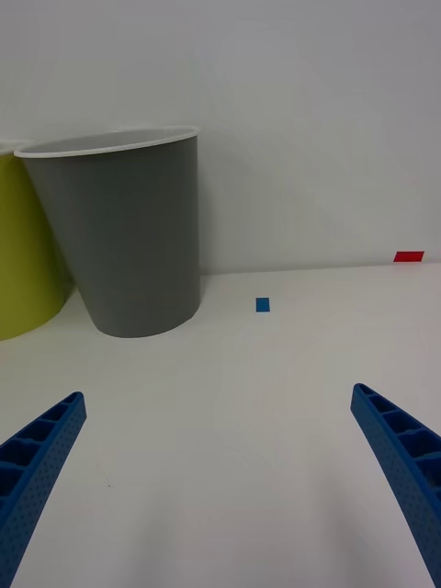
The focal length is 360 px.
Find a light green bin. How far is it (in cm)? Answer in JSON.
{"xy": [23, 248], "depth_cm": 45.6}
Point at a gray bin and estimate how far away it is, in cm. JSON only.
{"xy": [133, 239], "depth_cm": 38.7}
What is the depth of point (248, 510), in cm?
26.2
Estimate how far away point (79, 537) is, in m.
0.26
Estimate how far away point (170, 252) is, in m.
0.42
